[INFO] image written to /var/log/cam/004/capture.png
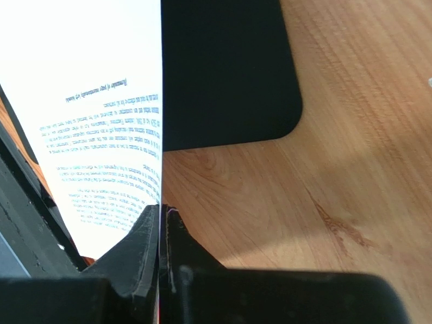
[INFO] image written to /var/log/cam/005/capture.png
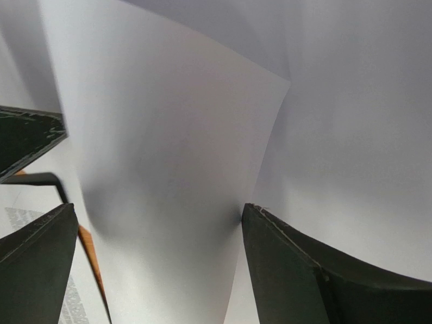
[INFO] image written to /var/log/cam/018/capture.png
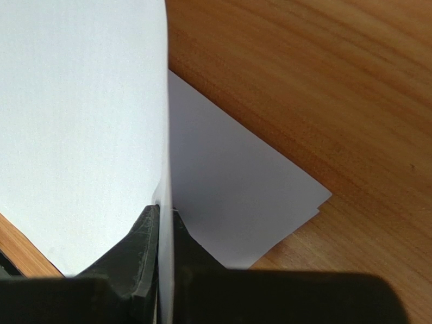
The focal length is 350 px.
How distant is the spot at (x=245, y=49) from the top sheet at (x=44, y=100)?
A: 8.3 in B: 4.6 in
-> B: 4.6 in
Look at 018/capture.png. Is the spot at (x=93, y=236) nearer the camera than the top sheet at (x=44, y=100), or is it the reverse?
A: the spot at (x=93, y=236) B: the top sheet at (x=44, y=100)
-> B: the top sheet at (x=44, y=100)
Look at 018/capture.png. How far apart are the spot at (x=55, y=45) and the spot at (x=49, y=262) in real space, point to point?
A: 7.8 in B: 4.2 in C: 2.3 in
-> A: 7.8 in
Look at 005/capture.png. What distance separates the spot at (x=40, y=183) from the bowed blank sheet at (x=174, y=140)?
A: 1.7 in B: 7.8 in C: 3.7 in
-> B: 7.8 in
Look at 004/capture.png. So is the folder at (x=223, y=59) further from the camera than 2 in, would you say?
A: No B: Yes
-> B: Yes
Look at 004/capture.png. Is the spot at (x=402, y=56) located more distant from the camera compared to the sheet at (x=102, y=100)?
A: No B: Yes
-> A: No
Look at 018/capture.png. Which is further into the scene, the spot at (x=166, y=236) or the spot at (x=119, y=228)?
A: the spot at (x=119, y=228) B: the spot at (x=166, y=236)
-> A: the spot at (x=119, y=228)
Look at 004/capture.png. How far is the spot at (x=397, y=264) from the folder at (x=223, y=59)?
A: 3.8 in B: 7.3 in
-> A: 3.8 in
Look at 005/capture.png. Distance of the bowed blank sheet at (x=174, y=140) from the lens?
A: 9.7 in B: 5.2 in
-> B: 5.2 in
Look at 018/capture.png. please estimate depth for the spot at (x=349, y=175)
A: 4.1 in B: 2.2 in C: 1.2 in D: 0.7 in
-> A: 4.1 in
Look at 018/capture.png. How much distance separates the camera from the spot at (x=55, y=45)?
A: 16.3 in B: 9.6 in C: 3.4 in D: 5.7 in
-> D: 5.7 in
